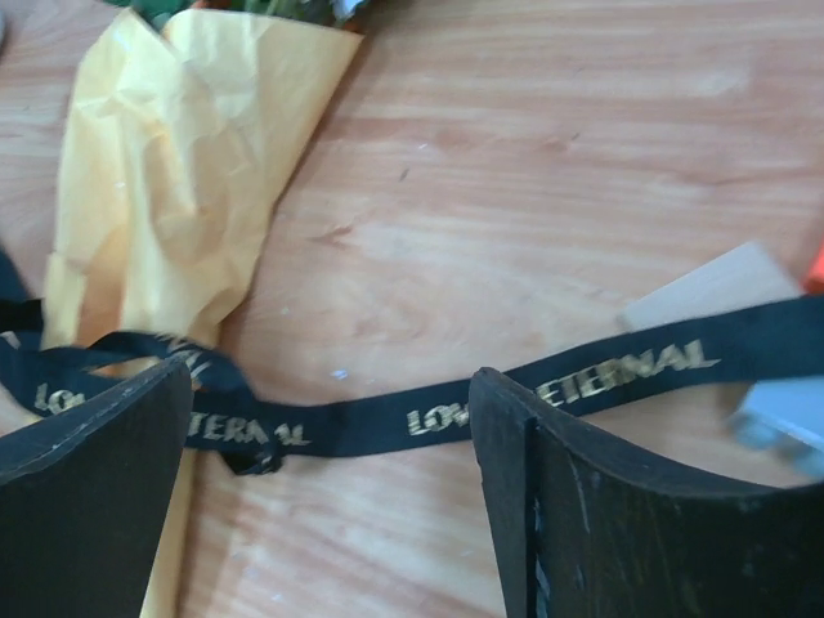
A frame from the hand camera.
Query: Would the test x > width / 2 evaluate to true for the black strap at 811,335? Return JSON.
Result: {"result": "yes"}
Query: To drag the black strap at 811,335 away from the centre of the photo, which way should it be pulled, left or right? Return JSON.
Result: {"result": "right"}
